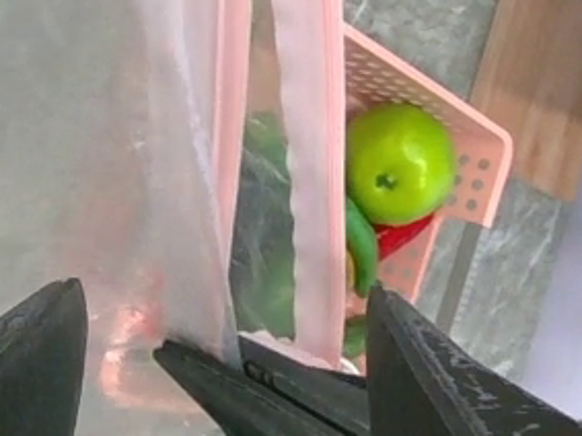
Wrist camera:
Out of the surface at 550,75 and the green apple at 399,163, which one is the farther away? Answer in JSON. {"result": "surface at 550,75"}
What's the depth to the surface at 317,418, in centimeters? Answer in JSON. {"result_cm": 19.0}
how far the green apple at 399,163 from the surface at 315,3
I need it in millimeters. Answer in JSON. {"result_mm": 362}
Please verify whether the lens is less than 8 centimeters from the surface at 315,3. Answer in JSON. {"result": false}
